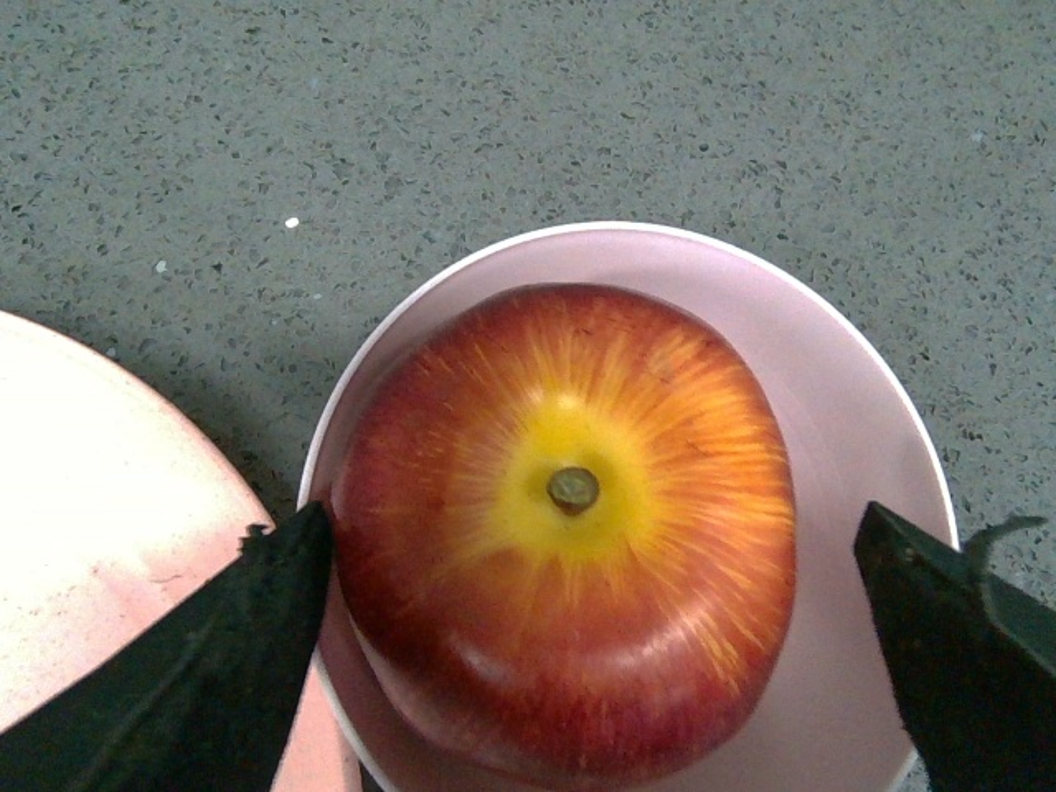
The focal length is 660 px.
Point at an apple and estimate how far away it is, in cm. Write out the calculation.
Location: (563, 510)
Edge pixels: (336, 565), (792, 510)
Size in the image = sqrt((792 - 336)^2 + (565 - 510)^2) = 459 px
Physical size: about 6.5 cm
Depth = focal length * physical size / size in the image = 660 * 6.5 / 459 = 9.3 cm
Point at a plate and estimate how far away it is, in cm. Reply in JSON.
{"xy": [126, 510], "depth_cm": 14.0}
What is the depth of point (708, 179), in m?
0.193
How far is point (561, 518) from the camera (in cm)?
8.8
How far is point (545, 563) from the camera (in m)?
0.086
